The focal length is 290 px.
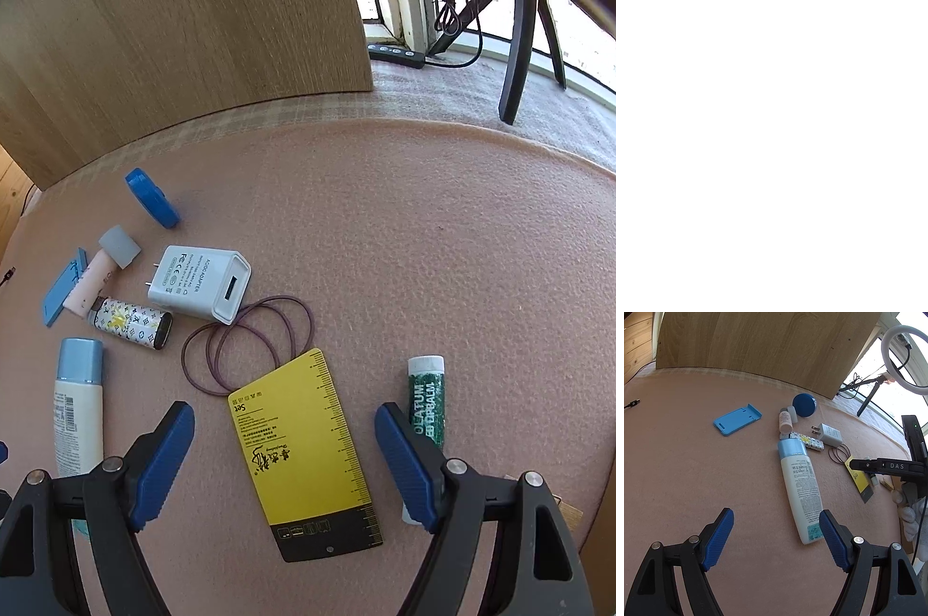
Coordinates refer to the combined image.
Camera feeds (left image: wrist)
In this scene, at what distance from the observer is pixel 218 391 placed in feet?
0.46

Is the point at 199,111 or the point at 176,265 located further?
the point at 199,111

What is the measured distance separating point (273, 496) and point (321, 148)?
0.21 metres

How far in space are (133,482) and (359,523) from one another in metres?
0.10

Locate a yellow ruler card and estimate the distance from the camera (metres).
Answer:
(303, 450), 0.118 metres

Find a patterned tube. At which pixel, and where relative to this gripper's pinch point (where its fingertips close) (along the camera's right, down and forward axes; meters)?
(133, 324), offset (-0.095, -0.037, 0.027)

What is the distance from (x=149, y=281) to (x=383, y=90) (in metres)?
0.24

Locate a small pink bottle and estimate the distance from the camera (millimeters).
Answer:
[95, 280], 163 millimeters

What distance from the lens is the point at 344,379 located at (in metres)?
0.13

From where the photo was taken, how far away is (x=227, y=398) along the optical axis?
0.13m

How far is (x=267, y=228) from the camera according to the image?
164 millimetres

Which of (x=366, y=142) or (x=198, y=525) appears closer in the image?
(x=198, y=525)

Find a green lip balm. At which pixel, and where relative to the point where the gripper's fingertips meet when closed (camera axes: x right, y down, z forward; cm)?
(425,403), offset (5.6, -0.9, -2.3)

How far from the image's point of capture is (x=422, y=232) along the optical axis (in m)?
0.14

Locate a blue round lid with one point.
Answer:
(152,197)

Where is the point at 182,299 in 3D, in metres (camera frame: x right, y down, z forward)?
(-0.062, -0.005, 0.135)

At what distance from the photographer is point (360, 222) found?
15.1 centimetres

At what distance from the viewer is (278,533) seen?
0.11 metres

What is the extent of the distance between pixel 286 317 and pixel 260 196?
0.09 metres

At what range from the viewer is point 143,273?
17.9cm

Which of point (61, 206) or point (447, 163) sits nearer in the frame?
point (447, 163)

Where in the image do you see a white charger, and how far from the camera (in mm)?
(202,282), 134 mm

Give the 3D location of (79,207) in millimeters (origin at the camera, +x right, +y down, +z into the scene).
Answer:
(-261, -125, 250)
